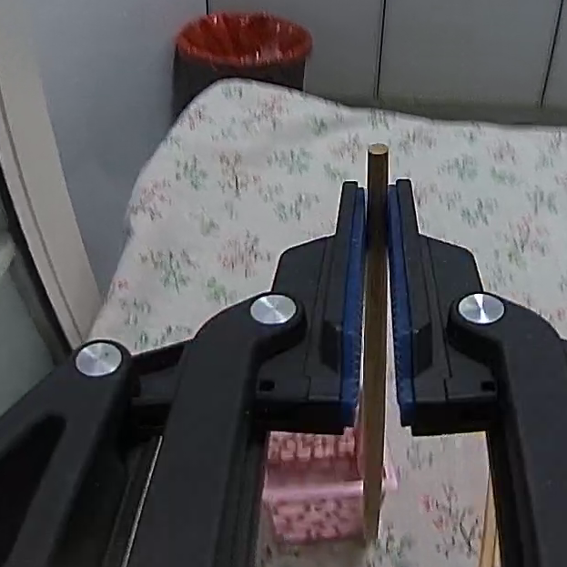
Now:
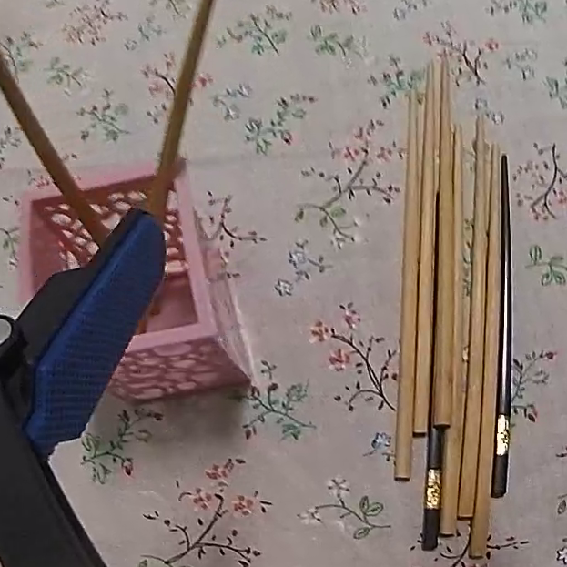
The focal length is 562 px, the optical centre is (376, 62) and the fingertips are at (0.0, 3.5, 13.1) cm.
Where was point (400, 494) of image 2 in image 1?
out of view
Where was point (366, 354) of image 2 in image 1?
[460, 519]
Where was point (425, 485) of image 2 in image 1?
out of view
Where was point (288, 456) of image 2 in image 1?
out of view
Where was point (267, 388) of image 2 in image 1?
[385, 538]
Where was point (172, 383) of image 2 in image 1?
[312, 528]
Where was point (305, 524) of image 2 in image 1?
out of view
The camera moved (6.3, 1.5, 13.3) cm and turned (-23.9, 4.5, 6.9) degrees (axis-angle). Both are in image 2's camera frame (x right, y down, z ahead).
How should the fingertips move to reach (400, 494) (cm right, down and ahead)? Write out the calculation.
In image 1: out of view, so can't triangulate
Estimated depth ≈ 19.9 cm
Right of the camera ≈ 1.1 cm
Down from the camera ≈ 19.6 cm
Offset = (right, down, depth) − fingertips = (1.1, 19.6, 19.9) − (0.0, 3.5, 13.1) = (1.1, 16.1, 6.8) cm
Between the fingers? no
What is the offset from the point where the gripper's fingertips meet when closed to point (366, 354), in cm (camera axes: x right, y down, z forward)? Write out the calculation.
In image 1: (460, 519)
Lens distortion: too large to triangulate
Estimated depth ≈ 24.9 cm
Right of the camera ≈ -0.5 cm
Down from the camera ≈ 14.3 cm
Offset = (right, down, depth) − fingertips = (-0.5, 14.3, 24.9) − (0.0, 3.5, 13.1) = (-0.5, 10.8, 11.8) cm
Between the fingers? no
